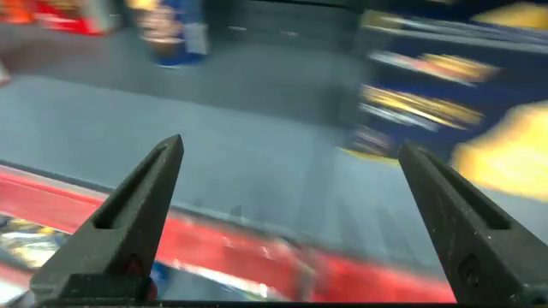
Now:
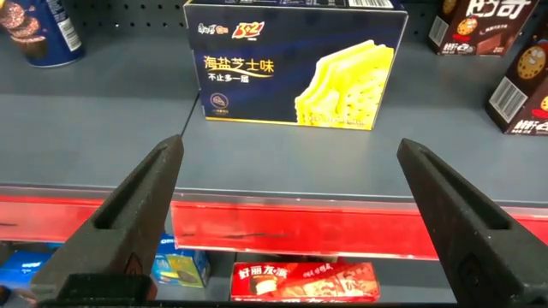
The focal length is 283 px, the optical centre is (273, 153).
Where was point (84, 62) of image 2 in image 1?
[206, 66]
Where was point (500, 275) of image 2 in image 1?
on the gripper
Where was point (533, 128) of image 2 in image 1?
out of view
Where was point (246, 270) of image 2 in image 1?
hidden
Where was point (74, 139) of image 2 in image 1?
[210, 150]
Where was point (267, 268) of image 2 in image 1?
hidden
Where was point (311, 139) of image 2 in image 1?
hidden
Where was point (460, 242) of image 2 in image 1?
on the gripper
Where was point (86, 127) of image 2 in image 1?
[219, 138]
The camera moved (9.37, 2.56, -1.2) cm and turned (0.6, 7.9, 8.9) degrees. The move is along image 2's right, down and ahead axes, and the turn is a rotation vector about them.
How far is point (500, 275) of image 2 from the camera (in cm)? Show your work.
In image 1: it moves with the camera, so can't triangulate
Depth by eye ≈ 6.8 cm
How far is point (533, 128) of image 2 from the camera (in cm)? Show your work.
In image 1: out of view, so can't triangulate
Depth by eye ≈ 26.6 cm
